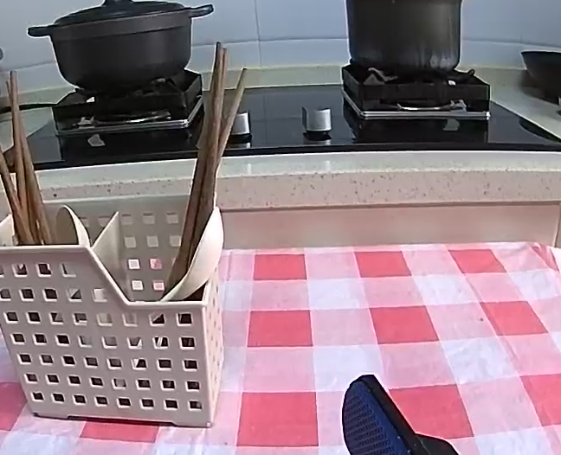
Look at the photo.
Operator: I'm wondering how far the spot at column 93, row 223 is from the spot at column 340, row 285. Answer in centimeters. Roughly is fine. Just the number.
Robot: 27
Operator: The spot at column 64, row 381 vs the spot at column 196, row 67: is the first one nearer the camera?
Robot: yep
Operator: What is the direct line distance between the spot at column 16, row 207 and the spot at column 196, row 67? Answer in centimeters. Roughly is fine. Just the number.
Robot: 83
Operator: What depth does the camera see the spot at column 16, row 207 at? Answer in centimeters. Roughly is fine. Just the number.
Robot: 35
Operator: What distance is there between the spot at column 64, row 381 and the spot at column 557, row 449? Answer in centimeters. Roughly is fine. Just the number.
Robot: 36
Operator: what depth is the spot at column 93, row 223 at
Answer in centimeters. Roughly is fine. Just the number.
Robot: 38
